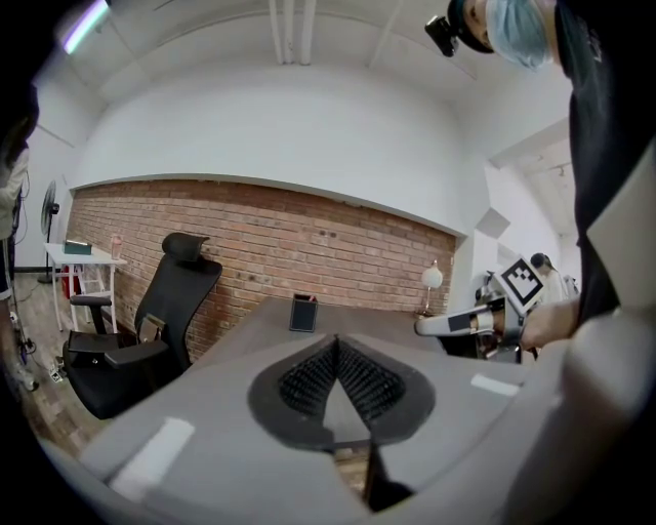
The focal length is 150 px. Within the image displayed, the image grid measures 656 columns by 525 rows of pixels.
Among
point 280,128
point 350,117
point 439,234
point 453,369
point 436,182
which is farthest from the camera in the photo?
point 439,234

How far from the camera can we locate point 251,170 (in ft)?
2.518

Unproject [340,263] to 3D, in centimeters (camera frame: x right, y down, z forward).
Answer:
(6.6, 1.5, 97.6)

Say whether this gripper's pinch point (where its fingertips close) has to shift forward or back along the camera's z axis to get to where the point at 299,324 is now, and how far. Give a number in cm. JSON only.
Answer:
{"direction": "forward", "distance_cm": 40.5}

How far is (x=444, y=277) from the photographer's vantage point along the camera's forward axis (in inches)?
43.47

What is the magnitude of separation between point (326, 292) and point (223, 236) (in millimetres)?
753

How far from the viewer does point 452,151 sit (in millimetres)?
993

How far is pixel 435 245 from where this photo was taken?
1.092 meters

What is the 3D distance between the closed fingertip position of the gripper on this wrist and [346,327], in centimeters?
57.6

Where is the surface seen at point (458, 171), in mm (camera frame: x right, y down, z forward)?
(1113, -774, 996)

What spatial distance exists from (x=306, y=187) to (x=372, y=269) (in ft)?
2.163

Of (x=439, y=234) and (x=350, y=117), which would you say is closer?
(x=350, y=117)

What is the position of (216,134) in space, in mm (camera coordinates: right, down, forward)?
(-768, -852, 722)

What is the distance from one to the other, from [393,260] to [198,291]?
1.187m

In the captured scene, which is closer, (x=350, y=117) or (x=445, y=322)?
(x=445, y=322)

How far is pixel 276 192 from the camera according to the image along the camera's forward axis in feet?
3.015

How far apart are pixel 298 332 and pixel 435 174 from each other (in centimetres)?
135.6

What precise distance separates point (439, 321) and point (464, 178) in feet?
5.080

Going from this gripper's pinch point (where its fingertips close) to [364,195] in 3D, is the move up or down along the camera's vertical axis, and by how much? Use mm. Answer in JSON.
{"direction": "up", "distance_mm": 441}

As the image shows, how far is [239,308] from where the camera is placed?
873mm

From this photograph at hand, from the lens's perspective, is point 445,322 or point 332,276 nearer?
point 445,322

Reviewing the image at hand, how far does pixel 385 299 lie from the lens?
101.8 cm

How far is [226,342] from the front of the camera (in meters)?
0.344

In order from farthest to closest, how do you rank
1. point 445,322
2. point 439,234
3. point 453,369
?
point 439,234 → point 445,322 → point 453,369

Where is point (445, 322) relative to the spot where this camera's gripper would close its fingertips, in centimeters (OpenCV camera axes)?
(15.2, 3.3, 6.7)

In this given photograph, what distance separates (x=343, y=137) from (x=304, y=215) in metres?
0.582

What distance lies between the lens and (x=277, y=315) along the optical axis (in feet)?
2.057
